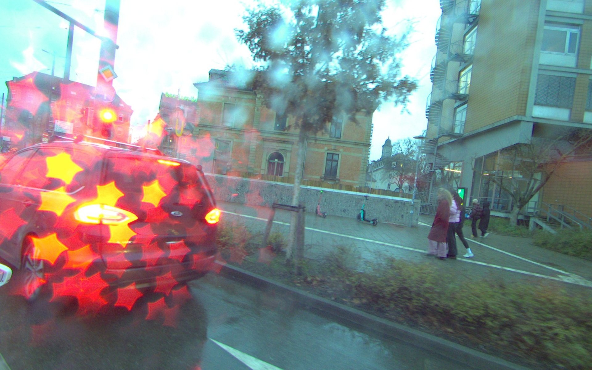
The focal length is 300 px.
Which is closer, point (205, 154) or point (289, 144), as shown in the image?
point (205, 154)

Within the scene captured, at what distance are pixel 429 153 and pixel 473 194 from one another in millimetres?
6396

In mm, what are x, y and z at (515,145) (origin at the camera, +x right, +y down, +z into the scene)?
(15637, -3307, 21763)

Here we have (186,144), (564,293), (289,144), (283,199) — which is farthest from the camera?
(289,144)

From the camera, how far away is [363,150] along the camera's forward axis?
3351 centimetres

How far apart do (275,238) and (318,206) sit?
8.48m

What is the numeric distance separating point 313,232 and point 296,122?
475 centimetres

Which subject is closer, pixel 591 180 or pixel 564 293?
pixel 564 293

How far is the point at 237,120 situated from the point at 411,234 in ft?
88.2

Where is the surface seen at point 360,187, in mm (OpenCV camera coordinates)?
(6217, -604, 29896)

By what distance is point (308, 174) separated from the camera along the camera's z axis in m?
34.0

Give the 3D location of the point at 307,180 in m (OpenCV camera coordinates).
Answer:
(1.01, -1.18, 30.19)

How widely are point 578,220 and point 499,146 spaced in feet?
23.4

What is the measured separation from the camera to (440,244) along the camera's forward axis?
7754 millimetres

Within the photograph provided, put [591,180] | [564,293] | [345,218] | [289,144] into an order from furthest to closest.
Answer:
[289,144] > [591,180] > [345,218] > [564,293]

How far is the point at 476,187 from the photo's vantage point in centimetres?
2655

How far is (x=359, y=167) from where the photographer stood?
110ft

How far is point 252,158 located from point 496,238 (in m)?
24.4

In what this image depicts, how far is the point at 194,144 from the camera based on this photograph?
25.7 meters

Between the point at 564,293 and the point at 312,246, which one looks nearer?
the point at 564,293

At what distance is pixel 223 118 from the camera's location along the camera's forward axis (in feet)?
114

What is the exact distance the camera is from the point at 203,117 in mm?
34734

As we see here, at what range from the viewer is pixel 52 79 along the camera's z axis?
9176mm
